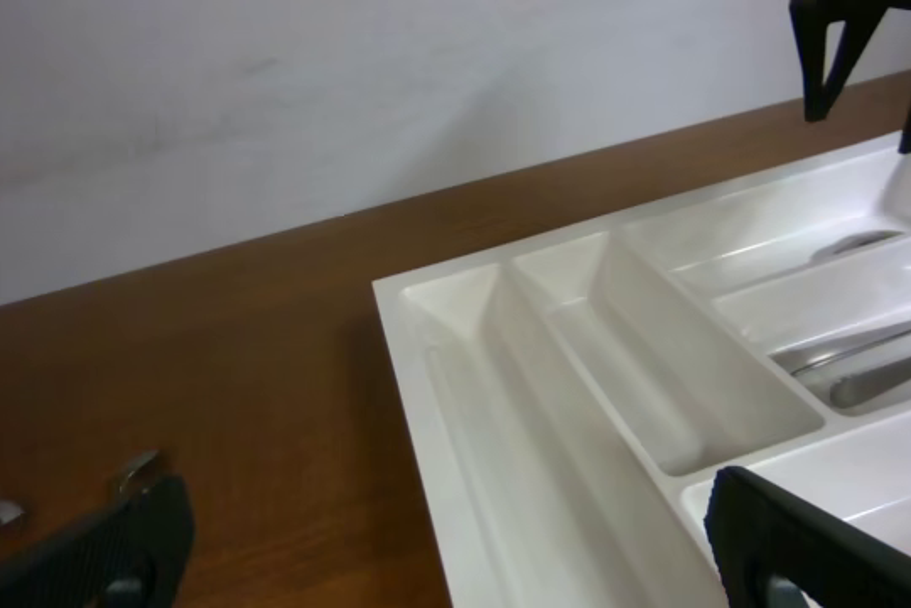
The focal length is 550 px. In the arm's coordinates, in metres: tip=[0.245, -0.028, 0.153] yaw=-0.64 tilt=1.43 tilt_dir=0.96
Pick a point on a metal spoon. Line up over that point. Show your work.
Metal spoon: at (810, 357)
Spot straight below the gripper: below the image
Offset right in the image ≈ 0.184 m
Offset up in the image ≈ 0.186 m
Image right, in the arm's axes = (cos(yaw), sin(yaw)) = (cos(-0.64), sin(-0.64)) = (0.802, -0.597)
Image up, in the arm's axes = (-sin(yaw), cos(yaw)) = (0.597, 0.802)
Move = offset right · image right + offset up · image up = 0.184 · (0.802, -0.597) + 0.186 · (0.597, 0.802) = (0.259, 0.039) m
New position = tip + move = (0.245, -0.028) + (0.259, 0.039) = (0.504, 0.011) m
Length of the move = √(0.259² + 0.039²) = 0.262 m
Lined up to begin with (within 0.02 m)? 0.262 ≥ 0.02, so no
